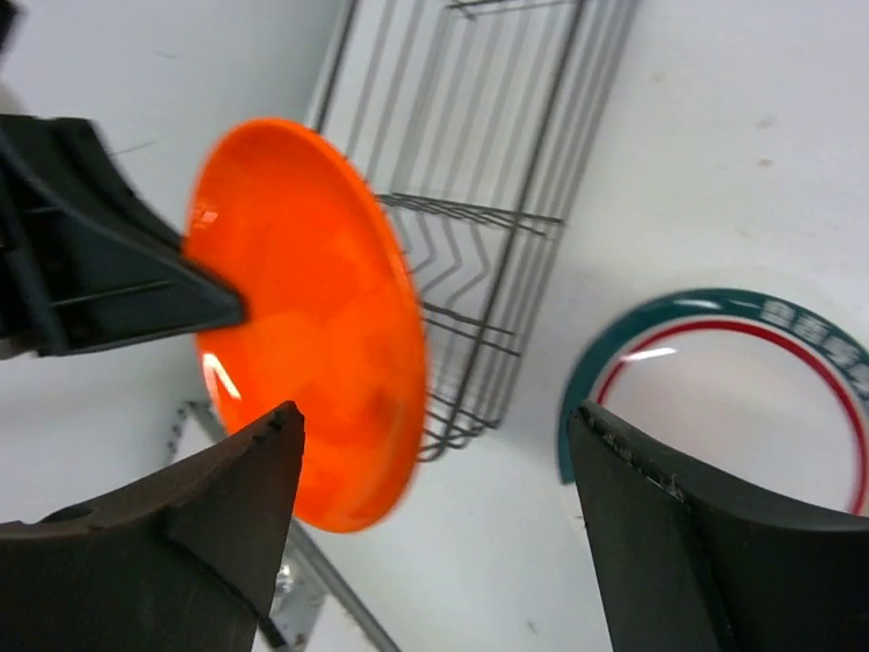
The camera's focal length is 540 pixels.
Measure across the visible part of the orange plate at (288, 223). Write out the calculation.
Actual size ~ 13.2 cm
Opposite edges: (279, 120), (338, 530)
Size in the image = sqrt((338 - 279)**2 + (530 - 120)**2) = 414 px
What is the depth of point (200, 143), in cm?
71.8
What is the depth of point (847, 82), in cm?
30.6
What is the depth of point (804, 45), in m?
0.322
